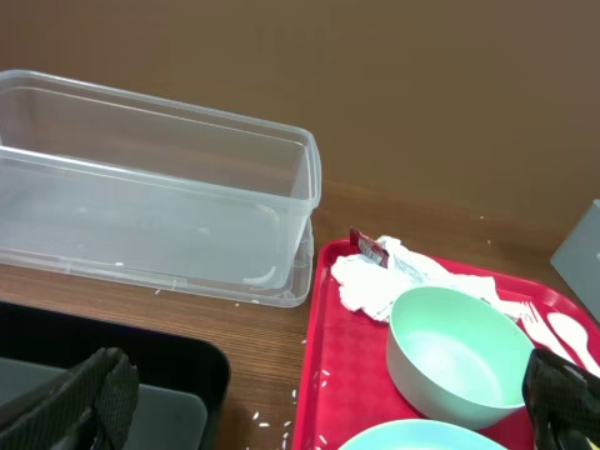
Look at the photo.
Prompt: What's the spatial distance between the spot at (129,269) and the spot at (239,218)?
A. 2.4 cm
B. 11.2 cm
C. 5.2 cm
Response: B

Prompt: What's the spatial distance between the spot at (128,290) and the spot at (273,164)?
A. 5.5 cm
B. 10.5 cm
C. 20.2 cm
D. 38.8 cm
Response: C

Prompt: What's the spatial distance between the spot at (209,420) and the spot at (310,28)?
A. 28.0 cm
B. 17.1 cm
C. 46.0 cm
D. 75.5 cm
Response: C

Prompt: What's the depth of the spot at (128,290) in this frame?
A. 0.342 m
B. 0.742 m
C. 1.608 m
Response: A

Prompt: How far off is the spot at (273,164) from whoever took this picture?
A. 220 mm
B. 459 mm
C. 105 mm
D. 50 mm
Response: B

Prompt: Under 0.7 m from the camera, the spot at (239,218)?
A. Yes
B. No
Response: A

